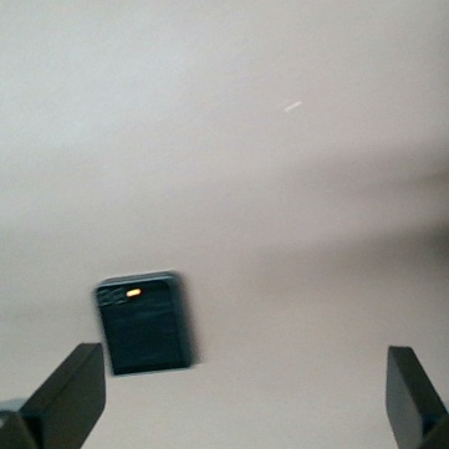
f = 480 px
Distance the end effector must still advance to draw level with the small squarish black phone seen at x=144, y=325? roughly 9.3 inches
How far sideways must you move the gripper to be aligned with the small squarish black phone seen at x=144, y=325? left 4.1 inches
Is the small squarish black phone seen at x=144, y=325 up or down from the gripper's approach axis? down
